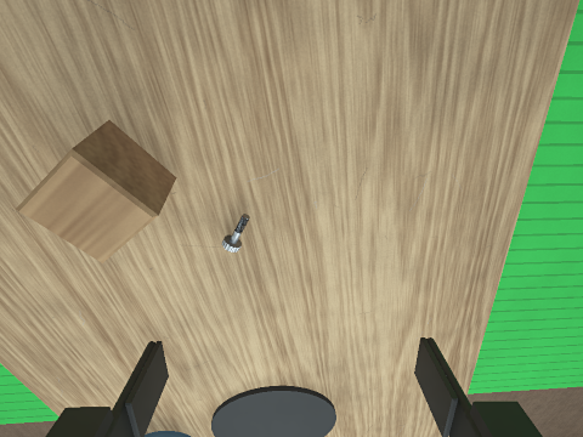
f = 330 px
Estimate the distance between the camera and pixel (142, 307). Reply in plain English.
Answer: Close to 193 mm.
what depth is the bolt at (233, 238) at
Reply in plain English.
Answer: Its depth is about 163 mm.
checking depth order, the coaster at (275, 414) or the cube at (101, 193) nearer the camera? Reply in plain English.
Answer: The cube is closer.
Next: pixel (496, 223) or pixel (221, 406), which is closer to the camera? Reply in plain English.
Answer: Pixel (496, 223) is in front.
What distance is pixel (69, 293) from the camera at? Reply in plain English.
Answer: 183 mm.
What depth does the camera see pixel (450, 300) at? Reply in plain English.
Answer: Approximately 211 mm.
